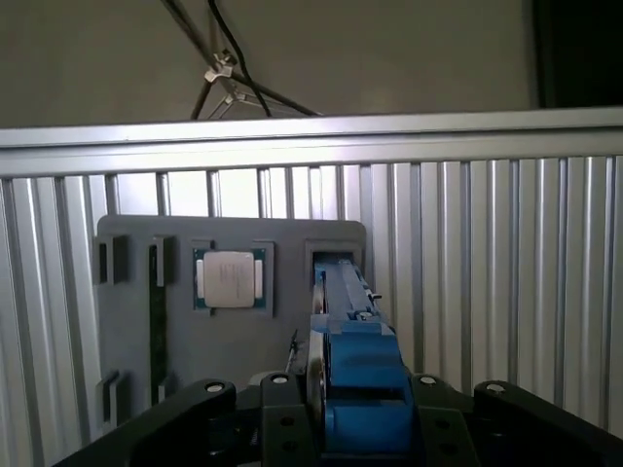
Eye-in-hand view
lens-to-surface at [414, 391] distance ... 10.9 cm.
Euclidean distance the surface at [19, 31] to the surface at [414, 391] ... 142.6 cm.
closer to viewer the surface at [494, 339] vs the surface at [141, 91] ... The surface at [494, 339].
the surface at [180, 340] observed depth ... 29.9 cm.
